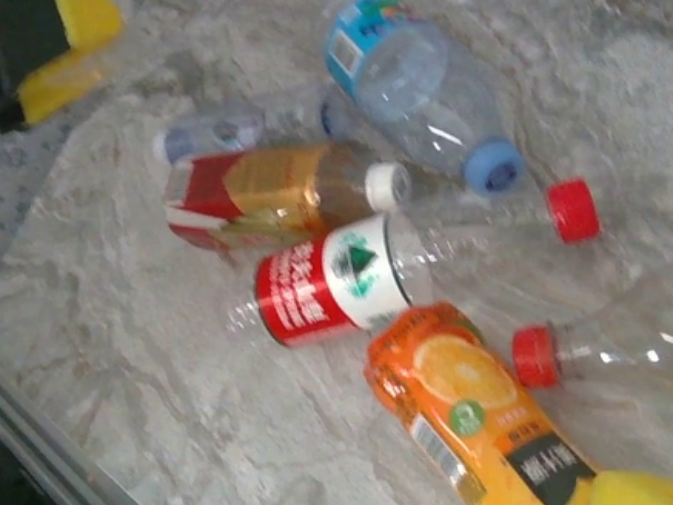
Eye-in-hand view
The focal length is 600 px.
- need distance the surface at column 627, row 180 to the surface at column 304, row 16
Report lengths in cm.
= 33.3
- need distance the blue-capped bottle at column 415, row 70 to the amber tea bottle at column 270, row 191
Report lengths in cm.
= 11.7
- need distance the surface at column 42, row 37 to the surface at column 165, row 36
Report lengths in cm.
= 43.1
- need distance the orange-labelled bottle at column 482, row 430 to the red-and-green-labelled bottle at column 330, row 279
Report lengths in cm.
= 11.8
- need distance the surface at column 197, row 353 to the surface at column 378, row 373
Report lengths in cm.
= 19.6
